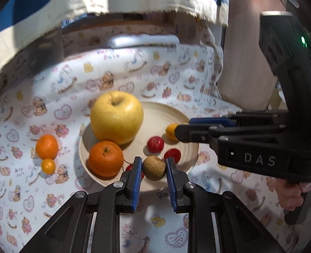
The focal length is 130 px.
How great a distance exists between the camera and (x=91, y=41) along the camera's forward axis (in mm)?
224

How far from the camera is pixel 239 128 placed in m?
0.08

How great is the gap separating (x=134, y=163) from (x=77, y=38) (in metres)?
0.32

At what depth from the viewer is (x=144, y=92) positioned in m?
0.28

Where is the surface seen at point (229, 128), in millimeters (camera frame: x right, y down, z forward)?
(58, 1, 88)

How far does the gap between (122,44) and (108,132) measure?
0.504 ft

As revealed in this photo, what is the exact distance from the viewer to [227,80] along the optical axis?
362 mm

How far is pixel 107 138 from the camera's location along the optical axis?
17.3 cm

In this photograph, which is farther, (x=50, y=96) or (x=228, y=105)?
(x=228, y=105)

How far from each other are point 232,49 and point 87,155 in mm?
468

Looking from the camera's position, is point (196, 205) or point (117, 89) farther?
point (117, 89)

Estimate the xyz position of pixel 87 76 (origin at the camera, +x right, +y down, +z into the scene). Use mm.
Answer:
(-110, -82, 175)

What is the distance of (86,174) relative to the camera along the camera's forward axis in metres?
0.17

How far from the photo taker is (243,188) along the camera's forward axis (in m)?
0.15

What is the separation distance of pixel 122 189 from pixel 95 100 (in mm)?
192

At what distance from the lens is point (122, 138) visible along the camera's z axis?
0.18m
